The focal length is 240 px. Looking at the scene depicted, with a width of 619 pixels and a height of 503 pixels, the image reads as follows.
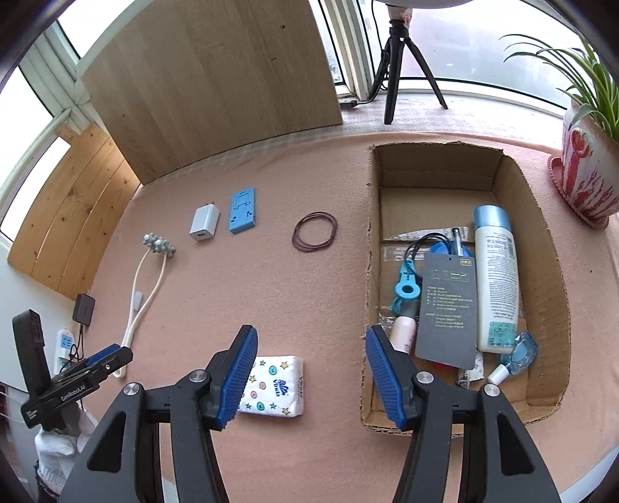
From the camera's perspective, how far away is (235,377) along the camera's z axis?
0.080m

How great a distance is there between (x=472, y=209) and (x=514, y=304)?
124mm

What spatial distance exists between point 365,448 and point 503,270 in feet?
0.626

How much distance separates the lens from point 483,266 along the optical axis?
165mm

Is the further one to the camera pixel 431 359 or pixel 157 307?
pixel 157 307

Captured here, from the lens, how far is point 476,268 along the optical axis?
173mm

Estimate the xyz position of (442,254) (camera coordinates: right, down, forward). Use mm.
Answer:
(115, -12, 186)

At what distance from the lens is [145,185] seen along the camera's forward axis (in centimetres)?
51.0

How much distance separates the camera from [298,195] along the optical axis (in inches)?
11.91

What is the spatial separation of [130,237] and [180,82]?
1.113 ft

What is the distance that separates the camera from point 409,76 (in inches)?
14.02

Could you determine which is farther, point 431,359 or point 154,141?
point 154,141

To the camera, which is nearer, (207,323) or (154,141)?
(207,323)

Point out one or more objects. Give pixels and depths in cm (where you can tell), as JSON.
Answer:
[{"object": "cardboard box", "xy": [545, 271]}, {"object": "dark card", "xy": [449, 306], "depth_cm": 16.3}, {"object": "white bottle", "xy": [496, 279], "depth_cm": 15.3}, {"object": "tissue pack", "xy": [274, 387], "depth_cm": 17.8}, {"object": "potted plant", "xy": [589, 170]}]

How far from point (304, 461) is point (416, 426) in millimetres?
168

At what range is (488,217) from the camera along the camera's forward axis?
0.588 ft

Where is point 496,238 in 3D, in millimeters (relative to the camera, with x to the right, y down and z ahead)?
(167, -27, 165)

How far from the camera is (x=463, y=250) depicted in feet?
0.605
